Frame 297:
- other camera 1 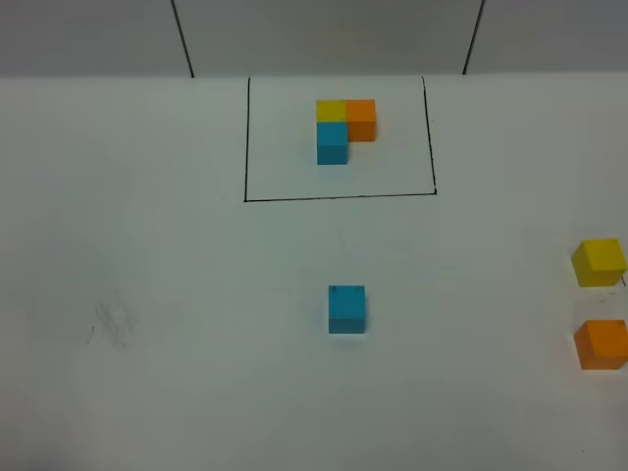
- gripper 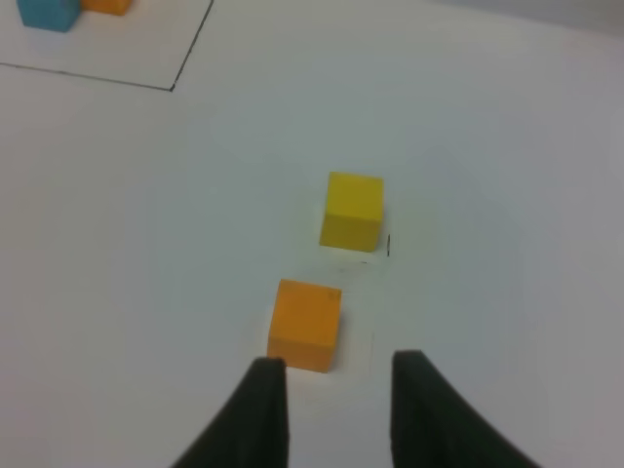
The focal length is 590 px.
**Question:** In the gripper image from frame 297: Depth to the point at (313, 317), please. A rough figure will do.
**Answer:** approx. 0.36 metres

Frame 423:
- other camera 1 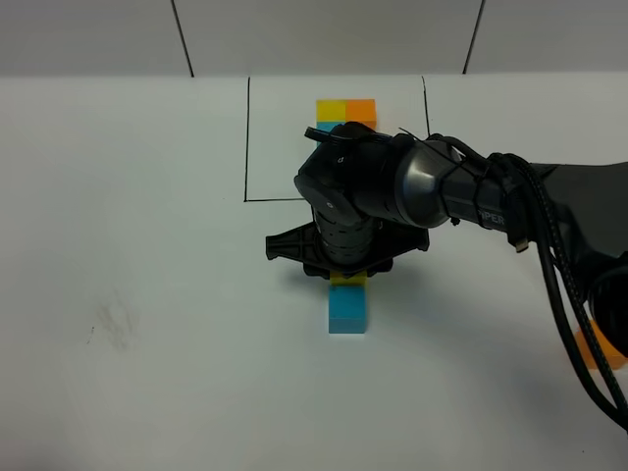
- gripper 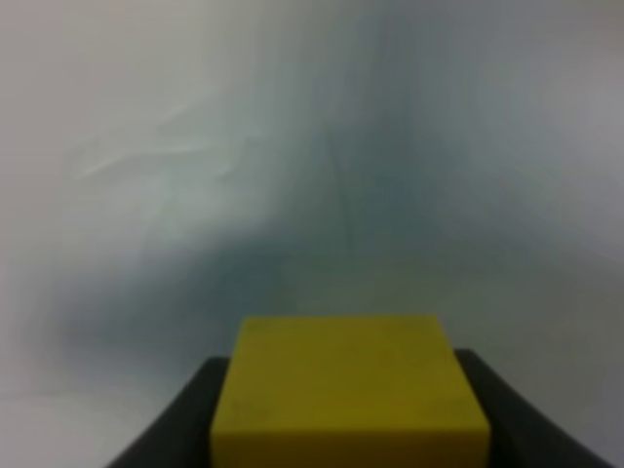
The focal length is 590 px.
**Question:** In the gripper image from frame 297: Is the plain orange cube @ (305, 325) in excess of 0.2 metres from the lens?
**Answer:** yes

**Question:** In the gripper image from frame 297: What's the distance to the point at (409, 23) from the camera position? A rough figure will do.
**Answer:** approx. 0.64 metres

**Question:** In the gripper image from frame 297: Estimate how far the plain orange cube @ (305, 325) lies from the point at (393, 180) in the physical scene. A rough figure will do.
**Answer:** approx. 0.18 metres

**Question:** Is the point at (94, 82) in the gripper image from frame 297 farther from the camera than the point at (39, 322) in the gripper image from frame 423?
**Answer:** yes

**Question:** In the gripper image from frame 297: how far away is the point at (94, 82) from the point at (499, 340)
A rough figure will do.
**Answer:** approx. 0.39 metres

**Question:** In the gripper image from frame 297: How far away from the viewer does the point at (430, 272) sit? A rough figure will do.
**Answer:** approx. 0.44 metres

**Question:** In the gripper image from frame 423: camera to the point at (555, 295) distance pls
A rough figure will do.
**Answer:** approx. 0.14 metres

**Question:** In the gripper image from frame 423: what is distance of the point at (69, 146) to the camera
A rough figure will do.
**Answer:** approx. 0.14 metres

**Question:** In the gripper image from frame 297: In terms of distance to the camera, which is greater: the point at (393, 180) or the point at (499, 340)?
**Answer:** the point at (393, 180)

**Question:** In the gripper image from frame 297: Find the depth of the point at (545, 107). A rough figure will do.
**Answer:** approx. 0.58 metres

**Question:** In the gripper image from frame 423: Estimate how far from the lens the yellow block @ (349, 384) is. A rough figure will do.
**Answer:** approx. 0.10 metres

